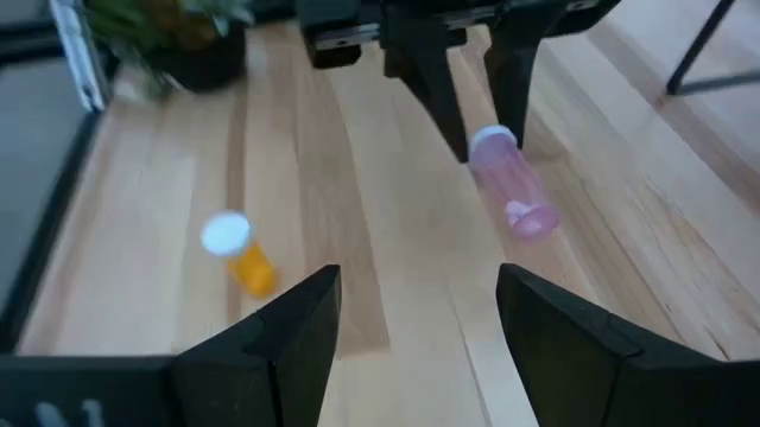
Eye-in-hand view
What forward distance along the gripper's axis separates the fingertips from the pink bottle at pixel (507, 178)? 9.0 cm
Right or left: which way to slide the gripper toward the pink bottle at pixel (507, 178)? right
